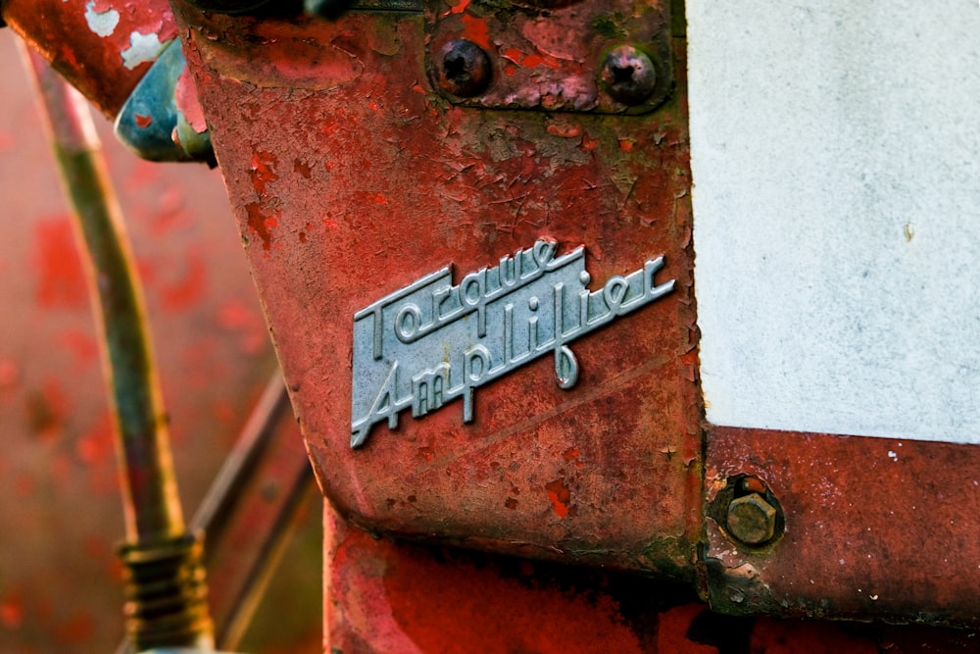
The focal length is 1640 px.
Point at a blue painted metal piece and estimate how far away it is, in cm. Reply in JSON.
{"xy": [161, 116], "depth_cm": 61.5}
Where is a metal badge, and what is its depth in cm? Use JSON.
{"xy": [480, 330], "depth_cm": 54.8}
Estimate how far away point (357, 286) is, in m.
0.562
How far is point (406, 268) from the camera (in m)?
0.556
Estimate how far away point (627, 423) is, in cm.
53.8
